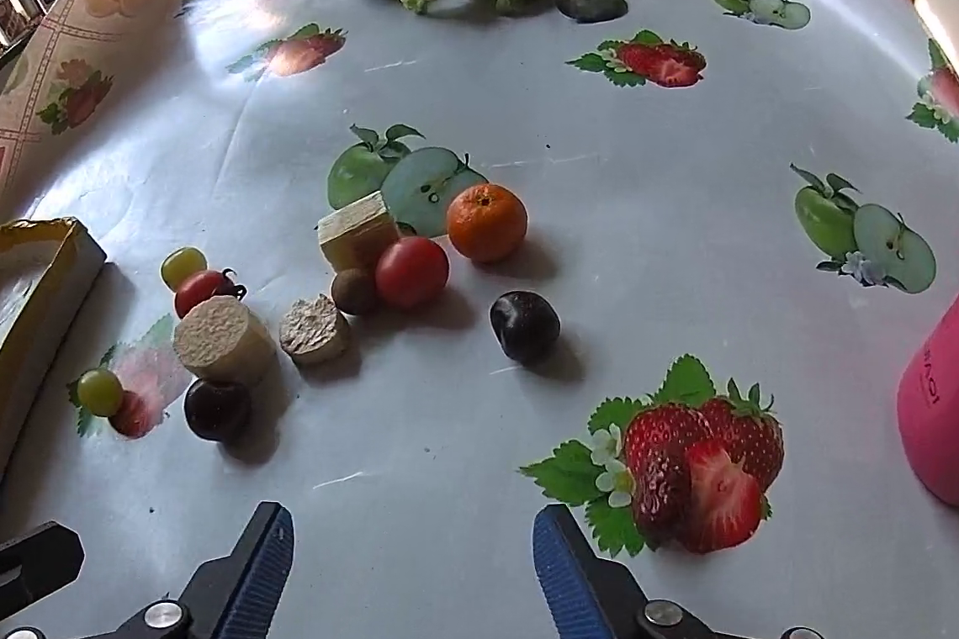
Looking through the camera, the orange at pixel (x=484, y=219) is about 21cm away.
For the orange at pixel (x=484, y=219), the width is 3cm.
